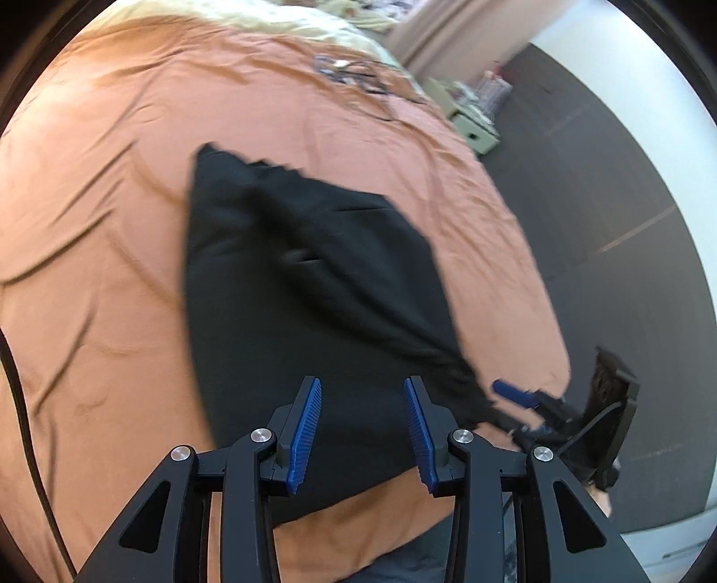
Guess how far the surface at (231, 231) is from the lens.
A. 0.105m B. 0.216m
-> B. 0.216m
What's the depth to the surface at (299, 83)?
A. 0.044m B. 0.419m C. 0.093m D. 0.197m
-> B. 0.419m
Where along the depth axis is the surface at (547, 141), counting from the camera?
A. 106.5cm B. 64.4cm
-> A. 106.5cm
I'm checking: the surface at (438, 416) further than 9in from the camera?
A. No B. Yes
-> A. No
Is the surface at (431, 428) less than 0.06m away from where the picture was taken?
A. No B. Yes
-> A. No
